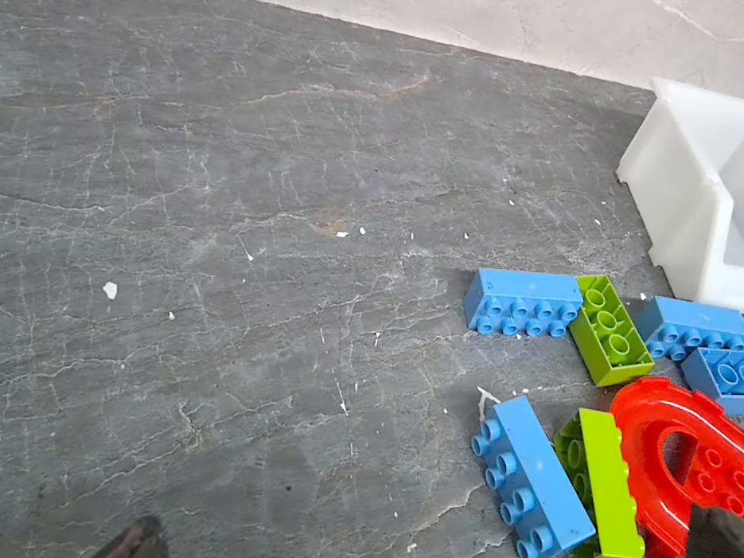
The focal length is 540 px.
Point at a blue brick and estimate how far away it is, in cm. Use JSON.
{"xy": [545, 515], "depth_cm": 23.0}
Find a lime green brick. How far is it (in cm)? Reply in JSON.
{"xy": [588, 445], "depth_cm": 25.9}
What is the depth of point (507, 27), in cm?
58.3
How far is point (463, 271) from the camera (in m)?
0.35
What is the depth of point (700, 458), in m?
0.29
